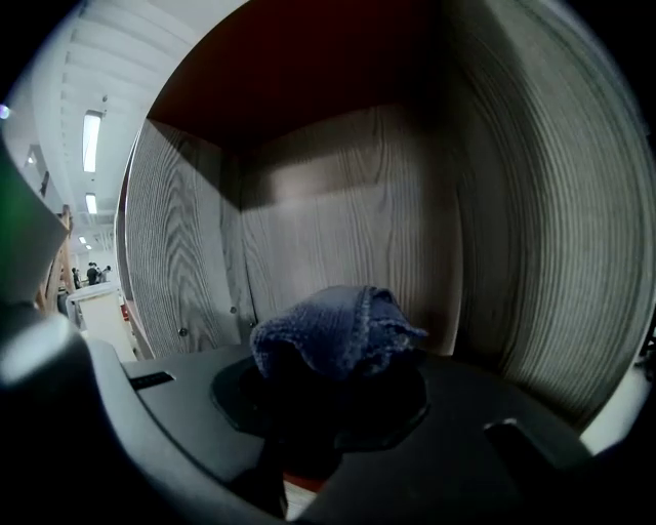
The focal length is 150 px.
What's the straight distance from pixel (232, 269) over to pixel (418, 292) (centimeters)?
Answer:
Approx. 21.0 cm
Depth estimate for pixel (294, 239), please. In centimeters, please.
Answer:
Approx. 17.2 cm
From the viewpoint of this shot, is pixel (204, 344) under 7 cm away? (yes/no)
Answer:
No
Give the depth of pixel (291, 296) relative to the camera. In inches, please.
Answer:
Approx. 7.1 in
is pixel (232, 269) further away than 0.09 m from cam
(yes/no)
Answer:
Yes
